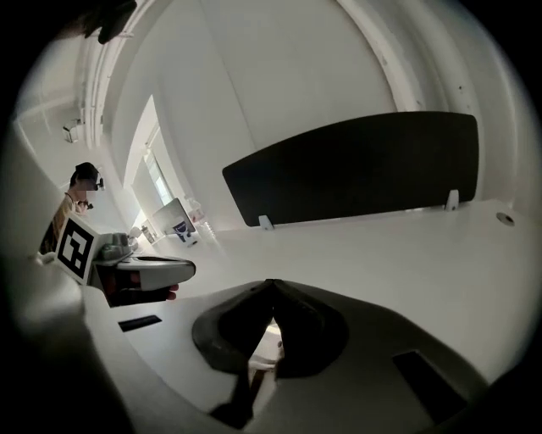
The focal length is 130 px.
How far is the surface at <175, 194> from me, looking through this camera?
The depth is 99.5 cm.

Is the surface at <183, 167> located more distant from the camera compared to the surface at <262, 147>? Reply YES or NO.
YES.

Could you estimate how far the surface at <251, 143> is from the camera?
The camera is 48.0 cm from the surface at <251, 143>.

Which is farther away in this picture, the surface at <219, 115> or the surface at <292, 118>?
Looks like the surface at <219, 115>.

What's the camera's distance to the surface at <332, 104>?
The surface at <332, 104> sits about 32.2 cm away.

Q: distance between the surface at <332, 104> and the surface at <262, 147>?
~29.6 cm

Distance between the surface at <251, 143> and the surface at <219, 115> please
approx 22.7 cm

